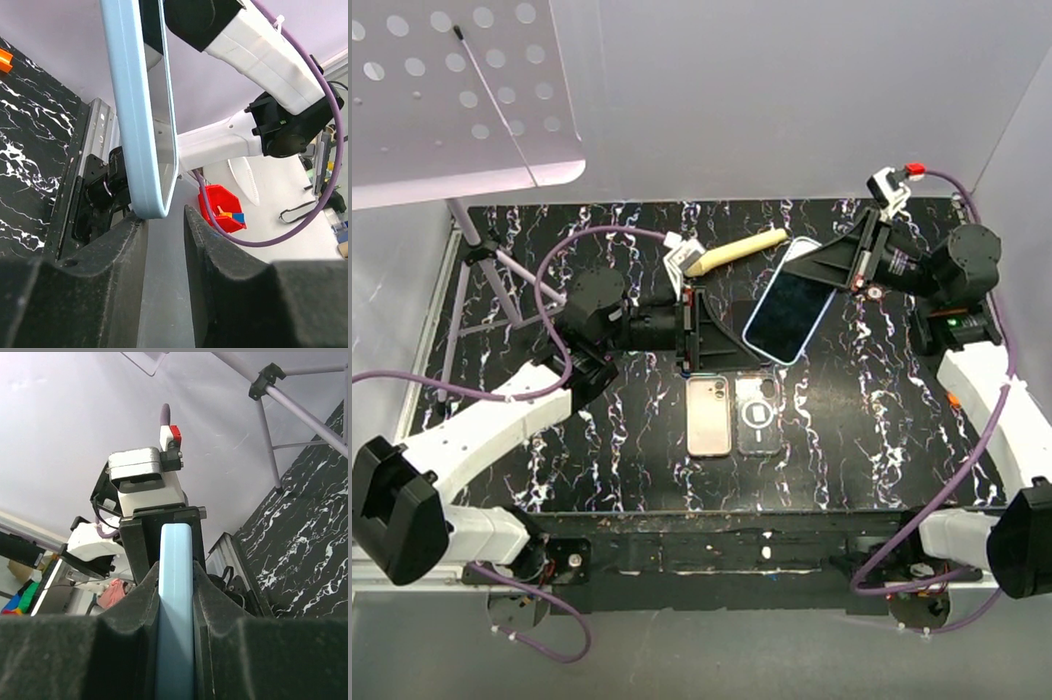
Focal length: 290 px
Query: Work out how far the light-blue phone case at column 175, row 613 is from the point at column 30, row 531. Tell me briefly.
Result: Best guess: 90.6 cm.
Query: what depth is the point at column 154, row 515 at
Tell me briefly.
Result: Maybe 25.4 cm.
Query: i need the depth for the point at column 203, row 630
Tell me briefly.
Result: Maybe 6.5 cm.
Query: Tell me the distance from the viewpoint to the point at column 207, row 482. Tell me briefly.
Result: 85.5 cm, roughly.
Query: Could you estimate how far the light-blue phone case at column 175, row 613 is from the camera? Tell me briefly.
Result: 8.9 cm from the camera.
